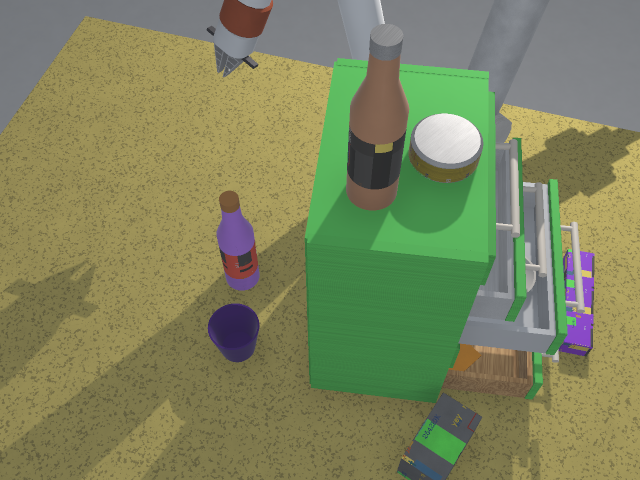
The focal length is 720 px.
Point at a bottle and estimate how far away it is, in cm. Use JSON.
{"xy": [237, 244], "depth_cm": 114.0}
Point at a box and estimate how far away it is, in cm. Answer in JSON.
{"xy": [439, 441], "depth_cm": 103.8}
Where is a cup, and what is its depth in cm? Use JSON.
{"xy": [234, 331], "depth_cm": 121.0}
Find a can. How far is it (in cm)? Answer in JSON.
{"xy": [445, 148], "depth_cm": 83.0}
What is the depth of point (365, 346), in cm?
100.4
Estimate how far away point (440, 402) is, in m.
1.07
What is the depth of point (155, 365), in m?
1.18
